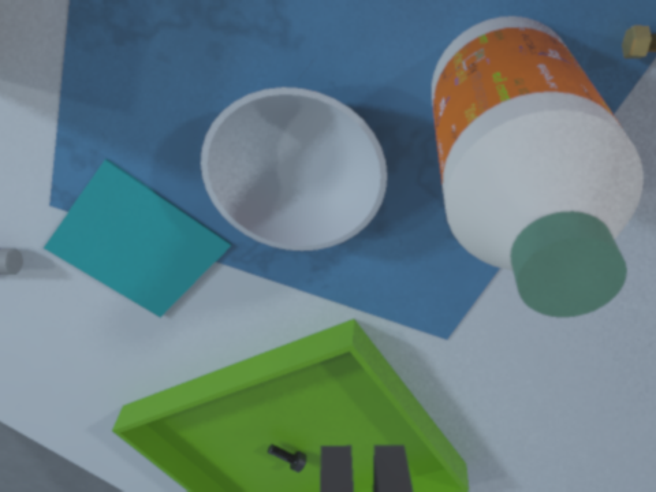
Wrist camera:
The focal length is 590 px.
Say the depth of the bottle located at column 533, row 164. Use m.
Roughly 0.179 m from the viewpoint.
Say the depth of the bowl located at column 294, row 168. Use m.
Roughly 0.312 m from the viewpoint.
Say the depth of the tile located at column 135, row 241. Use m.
Roughly 0.354 m from the viewpoint.
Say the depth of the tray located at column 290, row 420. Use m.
Roughly 0.447 m from the viewpoint.
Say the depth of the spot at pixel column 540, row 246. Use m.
Roughly 0.163 m from the viewpoint.
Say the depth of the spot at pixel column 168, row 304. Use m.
Roughly 0.384 m from the viewpoint.
